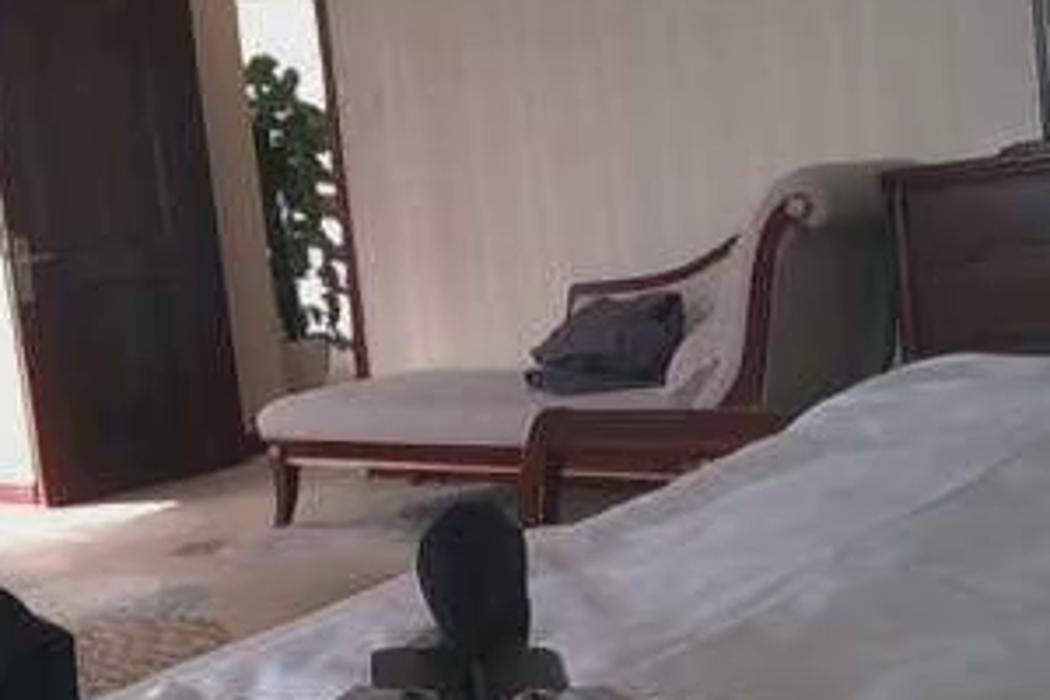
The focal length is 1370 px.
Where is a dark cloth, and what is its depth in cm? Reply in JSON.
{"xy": [610, 344], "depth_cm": 356.6}
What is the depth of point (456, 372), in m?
4.375
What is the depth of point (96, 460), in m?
5.176
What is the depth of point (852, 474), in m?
1.087
